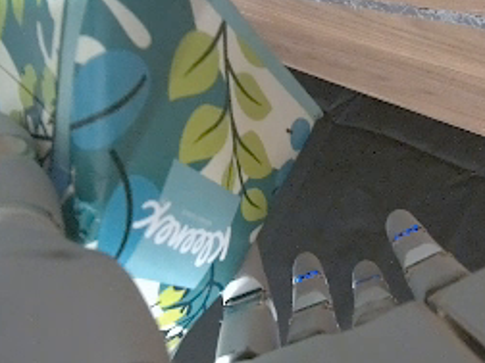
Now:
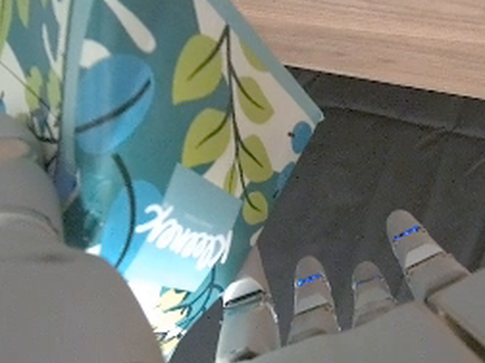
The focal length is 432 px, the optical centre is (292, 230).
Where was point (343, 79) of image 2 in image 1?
[379, 104]
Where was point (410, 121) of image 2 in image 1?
[443, 159]
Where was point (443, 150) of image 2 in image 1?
[472, 194]
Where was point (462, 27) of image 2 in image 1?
out of view
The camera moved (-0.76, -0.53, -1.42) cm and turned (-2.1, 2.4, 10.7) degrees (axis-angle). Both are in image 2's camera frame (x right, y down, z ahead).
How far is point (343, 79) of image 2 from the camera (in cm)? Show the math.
Same point in image 1: (379, 104)
Lens distortion: small, but non-square pixels can throw off triangulation
Depth by eye ≈ 74.9 cm
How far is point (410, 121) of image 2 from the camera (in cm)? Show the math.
Same point in image 1: (443, 159)
Lens distortion: small, but non-square pixels can throw off triangulation
Depth by eye ≈ 66.9 cm
